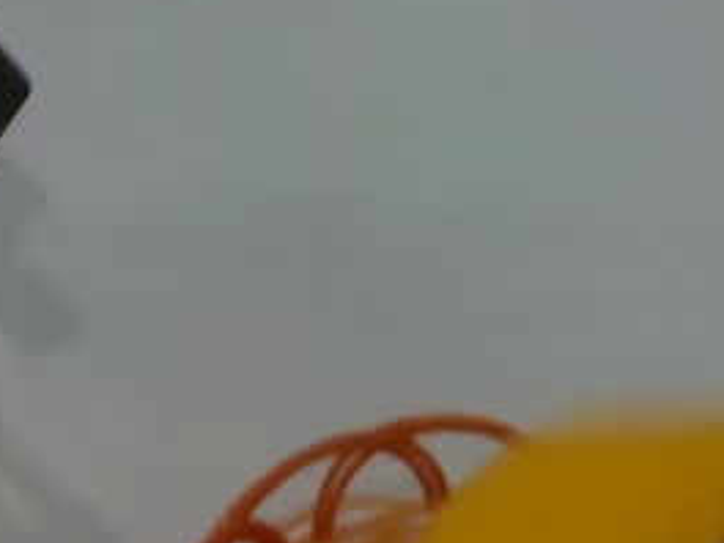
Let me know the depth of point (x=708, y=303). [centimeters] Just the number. 35.9
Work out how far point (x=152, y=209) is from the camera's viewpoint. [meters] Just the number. 0.333
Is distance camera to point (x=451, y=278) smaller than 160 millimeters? no
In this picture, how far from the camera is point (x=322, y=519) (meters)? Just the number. 0.288
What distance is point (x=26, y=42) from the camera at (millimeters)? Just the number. 351
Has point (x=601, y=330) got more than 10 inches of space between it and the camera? yes
